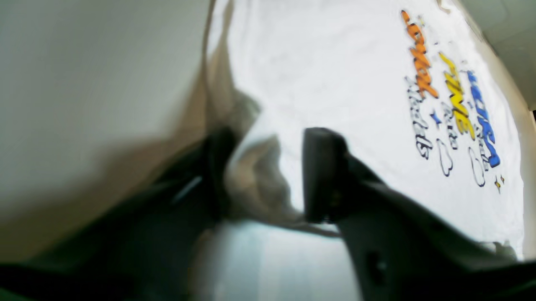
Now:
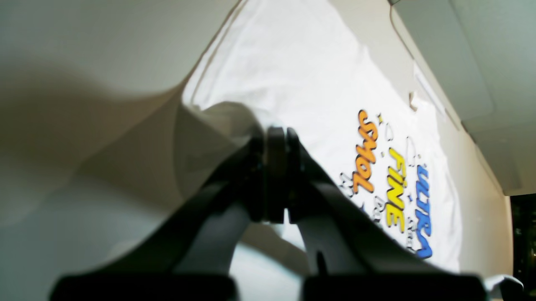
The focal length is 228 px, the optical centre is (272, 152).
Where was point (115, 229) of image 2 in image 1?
[52, 161]
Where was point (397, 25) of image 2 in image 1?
out of view
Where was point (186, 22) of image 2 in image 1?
out of view
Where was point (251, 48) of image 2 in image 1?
out of view
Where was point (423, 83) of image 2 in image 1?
out of view
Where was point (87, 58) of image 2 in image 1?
out of view
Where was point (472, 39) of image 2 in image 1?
out of view
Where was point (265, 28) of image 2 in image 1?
out of view
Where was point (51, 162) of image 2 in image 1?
out of view
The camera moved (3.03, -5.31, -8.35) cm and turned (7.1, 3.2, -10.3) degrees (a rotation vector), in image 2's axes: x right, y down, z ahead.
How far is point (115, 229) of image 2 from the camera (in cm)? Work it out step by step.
In image 1: (52, 161)
Lens distortion: small
Without the rotation = (52, 161) rotated by (-7.1, -3.2, 10.3) degrees = (25, 147)
Shift in x = 25 - 115 = -90 px
Pixels from centre = 25 - 272 = -247 px
Depth = (focal length * move right - pixels from centre * move ahead) / shift = (228 * 3.03 - (-247) * (-8.35)) / (-90) = (690.84 - 2062.45) / (-90) = -1371.61 / (-90) = 15.2 cm
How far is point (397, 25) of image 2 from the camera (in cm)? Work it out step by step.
In image 1: out of view, so can't triangulate
Estimated depth ≈ 52.0 cm
